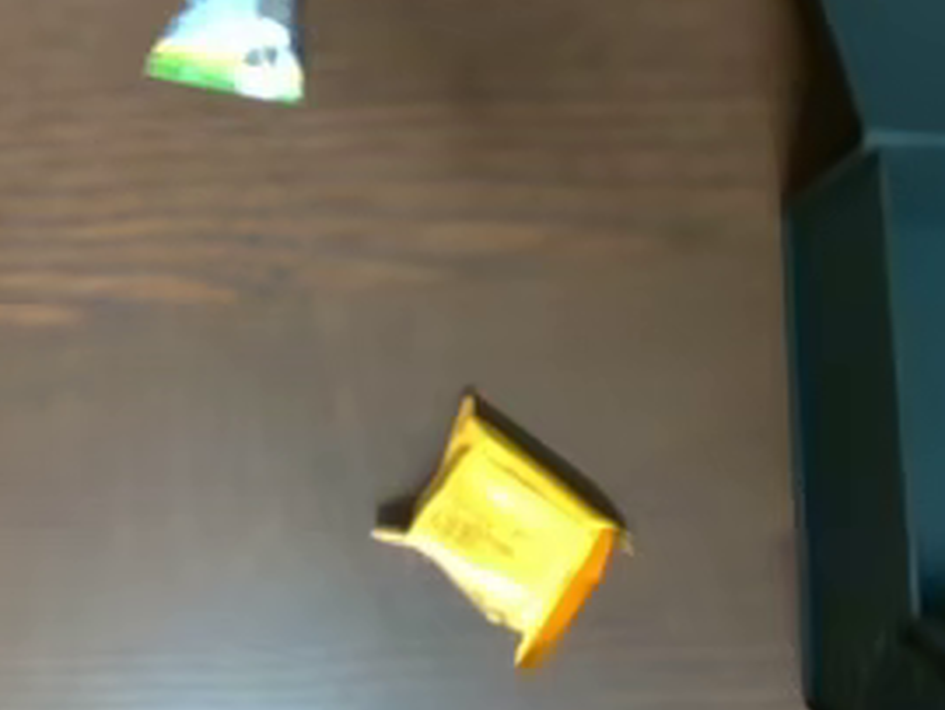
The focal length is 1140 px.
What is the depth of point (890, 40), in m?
0.375
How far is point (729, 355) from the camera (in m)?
0.418
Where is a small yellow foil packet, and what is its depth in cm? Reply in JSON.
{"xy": [509, 529], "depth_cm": 38.5}
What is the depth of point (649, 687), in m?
0.399
